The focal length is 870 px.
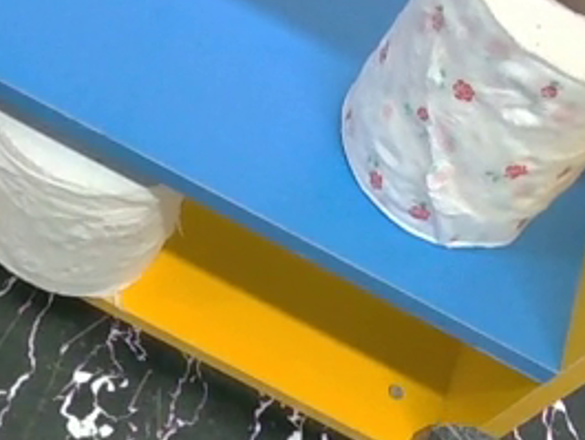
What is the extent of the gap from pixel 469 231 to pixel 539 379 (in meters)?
0.076

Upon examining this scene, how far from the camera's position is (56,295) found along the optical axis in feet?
1.626

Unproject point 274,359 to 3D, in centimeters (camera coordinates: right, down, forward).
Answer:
(-1.1, 8.2, 50.7)

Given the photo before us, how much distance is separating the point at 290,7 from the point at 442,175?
14.6 cm

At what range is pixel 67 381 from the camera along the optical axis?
1.535 feet

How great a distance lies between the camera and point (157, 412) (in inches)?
18.74

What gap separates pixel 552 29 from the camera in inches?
13.33

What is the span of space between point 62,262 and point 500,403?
0.779ft

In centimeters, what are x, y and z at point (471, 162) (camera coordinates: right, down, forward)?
(7.3, -2.2, 37.3)

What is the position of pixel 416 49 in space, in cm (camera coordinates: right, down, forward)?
(4.9, -6.8, 37.2)

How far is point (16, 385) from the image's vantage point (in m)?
0.456

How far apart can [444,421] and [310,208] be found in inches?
7.04

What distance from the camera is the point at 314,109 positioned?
440 mm

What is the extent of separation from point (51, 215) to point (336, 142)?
143 mm

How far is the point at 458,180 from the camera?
38.2 centimetres

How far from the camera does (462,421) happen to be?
48.1 centimetres

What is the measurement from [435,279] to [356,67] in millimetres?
125

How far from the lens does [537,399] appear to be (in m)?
0.417
